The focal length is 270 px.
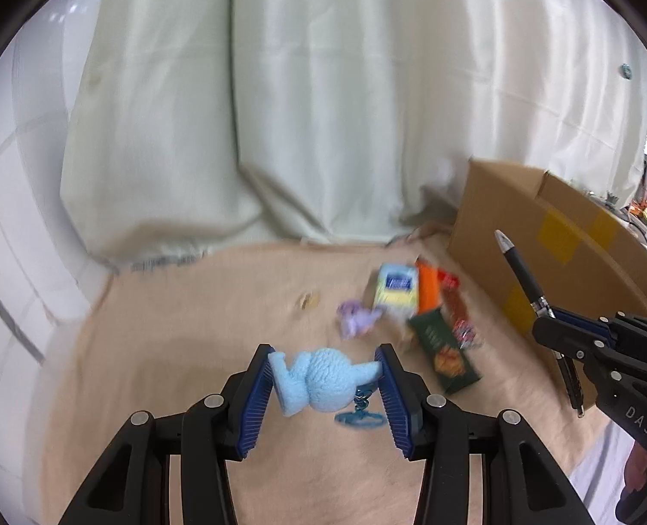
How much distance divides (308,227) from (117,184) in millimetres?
289

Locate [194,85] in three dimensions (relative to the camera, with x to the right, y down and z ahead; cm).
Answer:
(-13.9, -19.5, 21.5)

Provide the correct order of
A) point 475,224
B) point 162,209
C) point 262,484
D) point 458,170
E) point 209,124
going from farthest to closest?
point 458,170 → point 475,224 → point 162,209 → point 209,124 → point 262,484

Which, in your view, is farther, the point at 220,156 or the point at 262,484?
the point at 220,156

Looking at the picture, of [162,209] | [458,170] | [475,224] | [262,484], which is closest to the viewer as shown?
[262,484]

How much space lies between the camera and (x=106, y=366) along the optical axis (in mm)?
234

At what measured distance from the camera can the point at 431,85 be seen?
291 millimetres

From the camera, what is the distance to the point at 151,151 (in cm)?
23.4

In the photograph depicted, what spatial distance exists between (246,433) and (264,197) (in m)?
0.338

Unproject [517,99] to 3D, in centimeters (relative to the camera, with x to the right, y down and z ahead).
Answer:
(34.2, -30.0, 30.7)

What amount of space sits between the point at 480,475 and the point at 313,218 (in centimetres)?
39.6

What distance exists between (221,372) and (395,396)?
222 millimetres

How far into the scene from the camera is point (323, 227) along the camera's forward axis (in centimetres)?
41.9

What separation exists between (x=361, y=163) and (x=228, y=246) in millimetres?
251

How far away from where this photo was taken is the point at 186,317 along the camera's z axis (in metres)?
0.304

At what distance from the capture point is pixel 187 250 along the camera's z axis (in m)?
0.410

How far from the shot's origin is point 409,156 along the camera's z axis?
0.399m

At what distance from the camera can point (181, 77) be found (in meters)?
0.198

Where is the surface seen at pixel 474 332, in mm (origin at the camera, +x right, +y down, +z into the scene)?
(184, 82, 275)

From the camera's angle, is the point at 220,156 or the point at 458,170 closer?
the point at 220,156

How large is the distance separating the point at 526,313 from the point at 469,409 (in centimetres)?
14.6

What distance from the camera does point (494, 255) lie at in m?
0.300

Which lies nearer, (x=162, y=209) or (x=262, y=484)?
(x=262, y=484)
